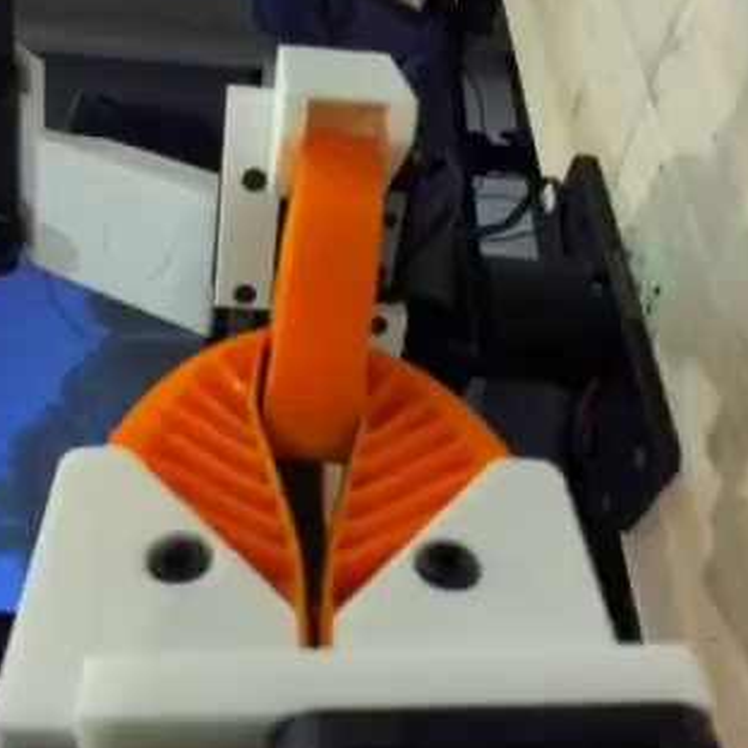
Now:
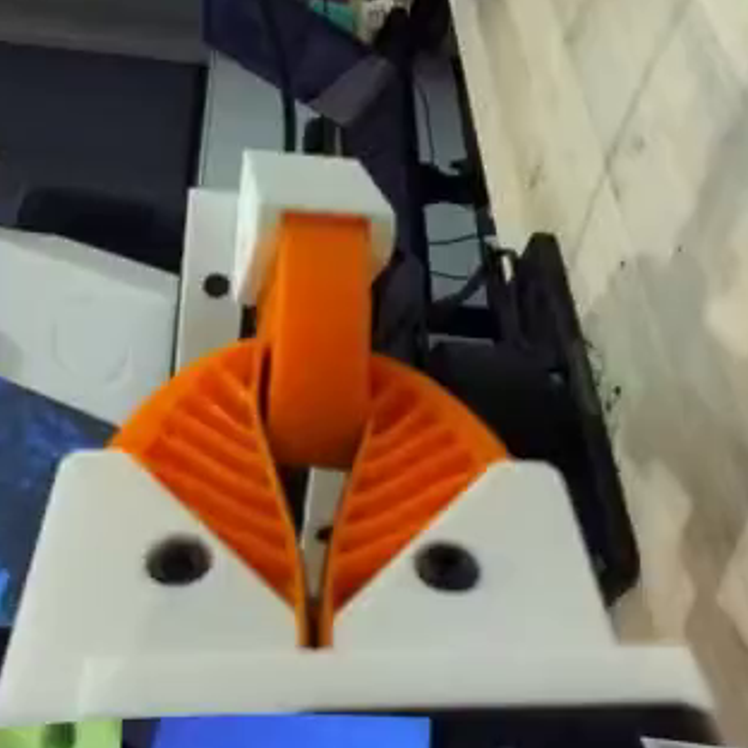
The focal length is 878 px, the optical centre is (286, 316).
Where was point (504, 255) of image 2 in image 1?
[547, 183]
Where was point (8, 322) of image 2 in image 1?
[64, 221]
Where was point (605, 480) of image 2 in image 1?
[644, 378]
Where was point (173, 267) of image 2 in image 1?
[214, 167]
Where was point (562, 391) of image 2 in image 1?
[603, 300]
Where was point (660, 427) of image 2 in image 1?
[702, 323]
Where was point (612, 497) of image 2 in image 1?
[655, 400]
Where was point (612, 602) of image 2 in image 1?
[646, 511]
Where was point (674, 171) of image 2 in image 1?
[712, 67]
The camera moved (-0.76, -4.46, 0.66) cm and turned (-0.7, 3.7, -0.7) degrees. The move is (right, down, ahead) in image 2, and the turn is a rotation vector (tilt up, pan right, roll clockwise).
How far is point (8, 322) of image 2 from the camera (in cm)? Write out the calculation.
In image 1: (64, 221)
Lens distortion: small
With the camera's turn undone = (64, 221) rotated by (0.7, -3.7, 0.7) degrees = (3, 205)
Parallax in y = 205 - 322 = -117 px
Pixels from centre = 205 - 316 = -111 px
Depth = (focal length × move down - pixels from centre × move ahead) / parallax = (878 × (-4.46) - (-111) × 0.66) / (-117) = (-3915.88 - (-73.26)) / (-117) = -3842.62 / (-117) = 32.8 cm
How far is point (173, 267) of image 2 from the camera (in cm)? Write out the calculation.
In image 1: (214, 167)
Lens distortion: small
With the camera's turn undone = (214, 167) rotated by (0.7, -3.7, 0.7) degrees = (158, 154)
Parallax in y = 154 - 267 = -113 px
Pixels from centre = 154 - 316 = -162 px
Depth = (focal length × move down - pixels from centre × move ahead) / parallax = (878 × (-4.46) - (-162) × 0.66) / (-113) = (-3915.88 - (-106.92)) / (-113) = -3808.96 / (-113) = 33.7 cm
